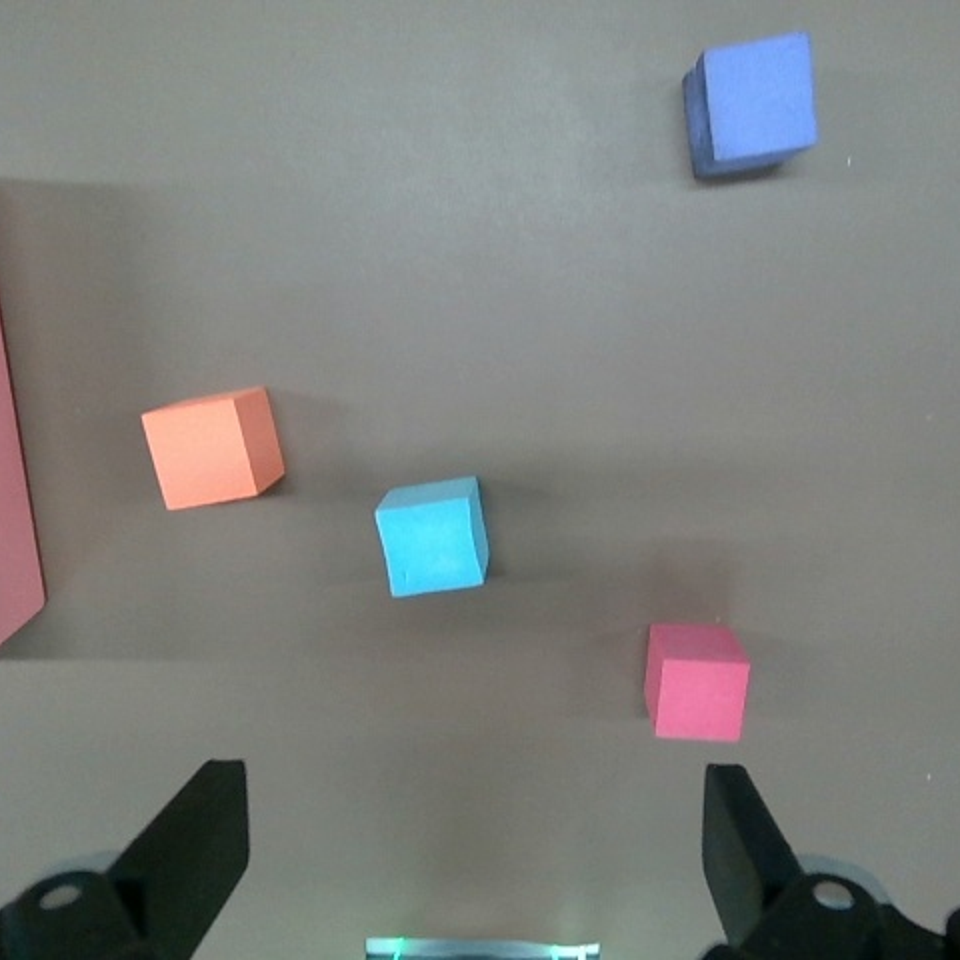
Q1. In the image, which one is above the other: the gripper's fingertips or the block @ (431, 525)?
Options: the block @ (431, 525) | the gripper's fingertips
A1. the block @ (431, 525)

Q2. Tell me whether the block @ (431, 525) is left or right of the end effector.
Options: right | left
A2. left

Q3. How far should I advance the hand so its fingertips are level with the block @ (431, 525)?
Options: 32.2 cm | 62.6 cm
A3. 32.2 cm

